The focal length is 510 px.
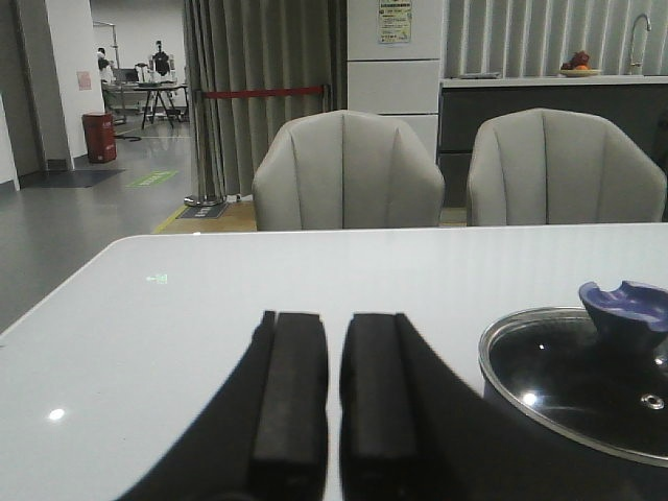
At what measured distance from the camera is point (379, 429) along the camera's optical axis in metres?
0.08

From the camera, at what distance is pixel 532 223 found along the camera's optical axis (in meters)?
1.30

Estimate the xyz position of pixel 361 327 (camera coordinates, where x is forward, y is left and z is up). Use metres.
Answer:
(0.108, -0.006, -0.021)

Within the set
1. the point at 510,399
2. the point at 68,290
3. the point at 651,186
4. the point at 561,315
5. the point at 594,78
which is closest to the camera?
the point at 510,399

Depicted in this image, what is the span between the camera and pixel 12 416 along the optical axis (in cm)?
41.8

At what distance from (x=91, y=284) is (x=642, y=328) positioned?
24.69 inches

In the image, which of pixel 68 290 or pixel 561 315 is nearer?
pixel 561 315

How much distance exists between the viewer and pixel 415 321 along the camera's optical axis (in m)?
0.56

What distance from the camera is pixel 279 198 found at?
3.978 ft

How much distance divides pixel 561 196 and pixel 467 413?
1337mm

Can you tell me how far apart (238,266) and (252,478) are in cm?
66.7

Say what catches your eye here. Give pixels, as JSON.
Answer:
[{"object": "lid", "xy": [585, 381]}]

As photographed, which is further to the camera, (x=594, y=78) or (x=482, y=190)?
(x=594, y=78)

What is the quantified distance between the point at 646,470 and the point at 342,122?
114.2 centimetres

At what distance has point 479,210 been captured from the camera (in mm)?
1199

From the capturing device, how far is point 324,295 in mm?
632

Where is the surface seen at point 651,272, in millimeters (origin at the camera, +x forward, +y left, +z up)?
(685, -420, -61)

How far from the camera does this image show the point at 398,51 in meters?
2.77
